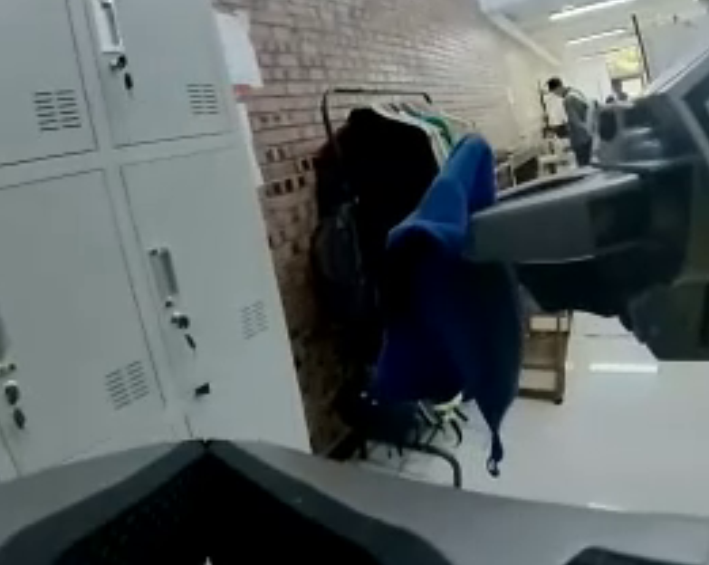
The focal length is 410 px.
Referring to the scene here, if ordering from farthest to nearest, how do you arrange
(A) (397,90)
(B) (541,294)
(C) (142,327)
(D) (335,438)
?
(A) (397,90) > (D) (335,438) > (C) (142,327) > (B) (541,294)

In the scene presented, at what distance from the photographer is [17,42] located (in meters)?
0.39

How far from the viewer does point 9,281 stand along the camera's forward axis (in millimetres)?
417

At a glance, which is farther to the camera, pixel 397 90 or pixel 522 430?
pixel 397 90

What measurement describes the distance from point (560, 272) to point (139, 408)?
0.62 meters

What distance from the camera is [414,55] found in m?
2.37

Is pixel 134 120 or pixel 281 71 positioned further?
pixel 281 71

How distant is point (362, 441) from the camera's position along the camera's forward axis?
1.93 meters

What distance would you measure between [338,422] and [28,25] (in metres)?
1.79

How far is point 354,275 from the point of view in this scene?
1371mm

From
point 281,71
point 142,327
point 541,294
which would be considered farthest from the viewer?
point 281,71

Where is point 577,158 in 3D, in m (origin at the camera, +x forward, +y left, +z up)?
(4.266, -2.403, 1.218)

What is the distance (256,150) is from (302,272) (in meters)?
0.49

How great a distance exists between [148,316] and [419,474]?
1.47 metres

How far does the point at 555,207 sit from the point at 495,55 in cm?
464.0

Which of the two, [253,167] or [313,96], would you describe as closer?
[253,167]

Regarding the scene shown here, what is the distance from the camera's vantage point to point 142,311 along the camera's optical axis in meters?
0.60

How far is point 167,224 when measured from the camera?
625mm

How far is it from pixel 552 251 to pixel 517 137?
4.82 m

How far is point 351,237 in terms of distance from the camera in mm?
1358

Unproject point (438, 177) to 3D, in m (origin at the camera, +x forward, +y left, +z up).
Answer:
(0.217, -0.045, 0.053)

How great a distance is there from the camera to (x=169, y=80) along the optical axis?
24.04 inches

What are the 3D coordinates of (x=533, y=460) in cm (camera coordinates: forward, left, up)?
(171.0, -76.3, -72.9)
